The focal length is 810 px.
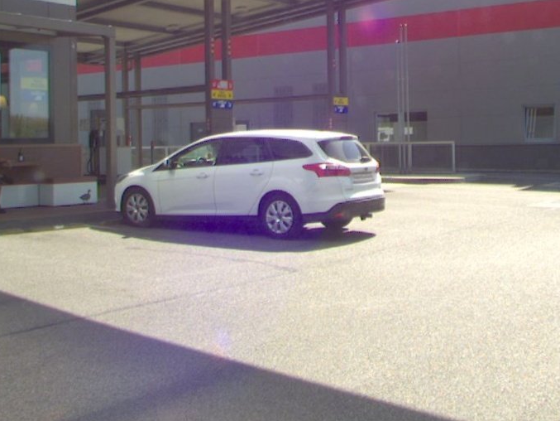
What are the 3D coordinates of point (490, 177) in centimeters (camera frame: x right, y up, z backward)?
(696, 106, -2673)

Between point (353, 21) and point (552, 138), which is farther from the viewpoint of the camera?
point (353, 21)

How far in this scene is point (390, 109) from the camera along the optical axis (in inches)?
1304

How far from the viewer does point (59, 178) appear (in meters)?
14.7

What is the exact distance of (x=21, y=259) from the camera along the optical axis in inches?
375

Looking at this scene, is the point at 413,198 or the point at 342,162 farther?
the point at 413,198

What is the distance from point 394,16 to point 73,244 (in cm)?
2447

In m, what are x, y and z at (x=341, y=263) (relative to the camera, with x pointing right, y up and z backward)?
(0.71, -0.58, -9.42)

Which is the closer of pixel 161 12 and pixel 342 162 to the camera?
pixel 342 162

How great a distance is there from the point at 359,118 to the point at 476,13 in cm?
647

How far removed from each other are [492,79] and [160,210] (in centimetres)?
2092

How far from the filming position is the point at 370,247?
10.8 meters

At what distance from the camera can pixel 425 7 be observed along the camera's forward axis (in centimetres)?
3181

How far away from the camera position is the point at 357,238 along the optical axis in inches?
455

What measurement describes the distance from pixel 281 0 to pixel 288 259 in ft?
61.7

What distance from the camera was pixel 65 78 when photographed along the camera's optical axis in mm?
15392

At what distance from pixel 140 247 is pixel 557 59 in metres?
22.5

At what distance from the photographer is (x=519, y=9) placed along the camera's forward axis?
29.6 metres

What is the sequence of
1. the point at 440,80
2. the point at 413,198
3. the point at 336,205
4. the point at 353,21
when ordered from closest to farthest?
the point at 336,205
the point at 413,198
the point at 440,80
the point at 353,21

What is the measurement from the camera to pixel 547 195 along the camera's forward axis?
1986 centimetres

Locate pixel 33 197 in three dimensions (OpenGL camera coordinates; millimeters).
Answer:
(-4472, 233, -14844)

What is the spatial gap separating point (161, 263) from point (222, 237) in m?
2.42

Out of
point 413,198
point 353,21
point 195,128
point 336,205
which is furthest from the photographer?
point 195,128
